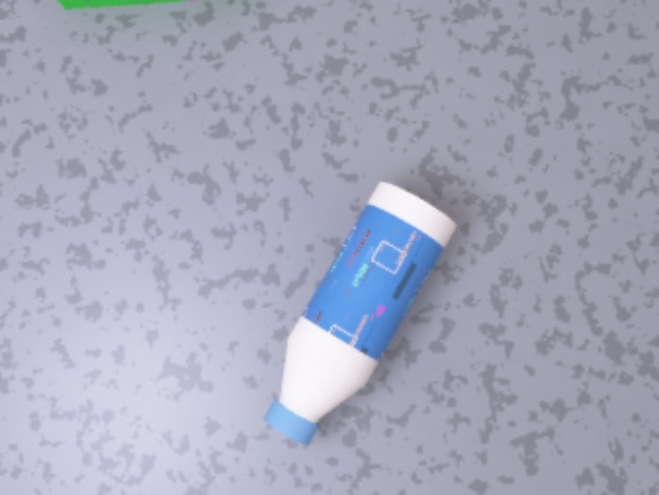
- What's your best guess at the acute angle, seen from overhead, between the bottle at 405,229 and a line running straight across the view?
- 59°
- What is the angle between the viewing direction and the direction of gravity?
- 5°
